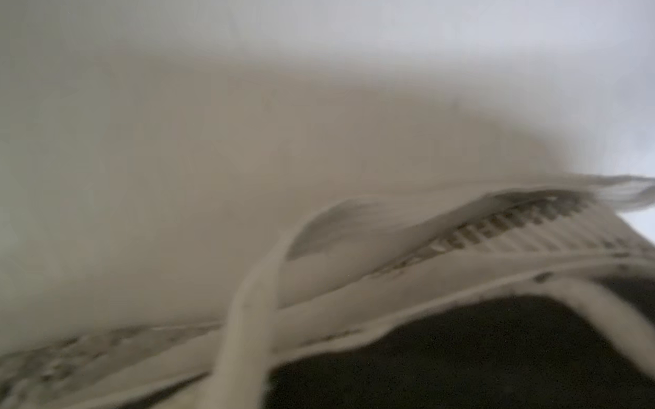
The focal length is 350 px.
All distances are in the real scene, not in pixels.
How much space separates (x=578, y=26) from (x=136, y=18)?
0.344 ft

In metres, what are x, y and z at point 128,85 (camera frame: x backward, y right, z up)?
(-0.078, -0.040, 0.023)

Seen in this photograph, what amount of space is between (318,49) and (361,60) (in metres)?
0.010

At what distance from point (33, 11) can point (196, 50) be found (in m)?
0.028

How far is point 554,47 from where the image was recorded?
3.50 inches

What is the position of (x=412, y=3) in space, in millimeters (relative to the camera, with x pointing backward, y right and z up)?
(-79, 20, 42)

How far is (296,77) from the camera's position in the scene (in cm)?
8.1

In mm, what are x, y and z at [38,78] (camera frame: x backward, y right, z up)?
(-75, -56, 23)

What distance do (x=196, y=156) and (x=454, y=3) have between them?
0.225 ft

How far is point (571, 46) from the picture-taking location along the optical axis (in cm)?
8.9

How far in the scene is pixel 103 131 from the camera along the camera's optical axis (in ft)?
0.263

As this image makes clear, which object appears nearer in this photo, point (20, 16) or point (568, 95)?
point (20, 16)

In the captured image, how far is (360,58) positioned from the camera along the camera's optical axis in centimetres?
8.1

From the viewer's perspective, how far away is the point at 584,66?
0.092 meters

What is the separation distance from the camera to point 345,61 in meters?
0.081

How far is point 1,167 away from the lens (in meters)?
0.080

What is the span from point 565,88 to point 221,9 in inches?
3.56

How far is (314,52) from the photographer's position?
80 mm
